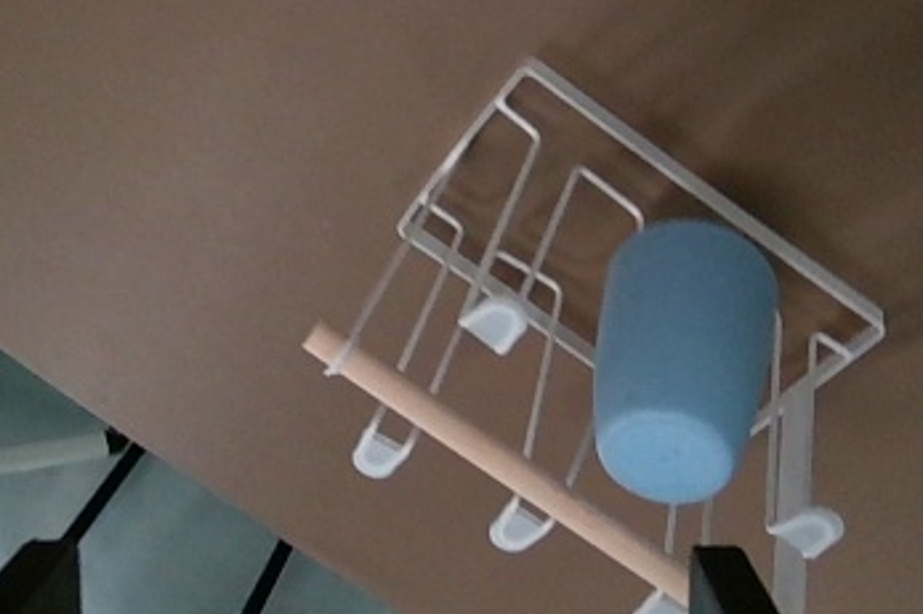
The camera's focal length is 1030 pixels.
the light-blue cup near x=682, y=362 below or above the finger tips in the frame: Above
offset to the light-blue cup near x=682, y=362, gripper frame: Right 9.7 cm, down 3.1 cm, forward 23.2 cm
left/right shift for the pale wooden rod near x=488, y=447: Right 2.3 cm
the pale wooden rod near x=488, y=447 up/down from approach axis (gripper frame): Down 6.5 cm
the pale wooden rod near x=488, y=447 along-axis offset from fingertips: 23.1 cm
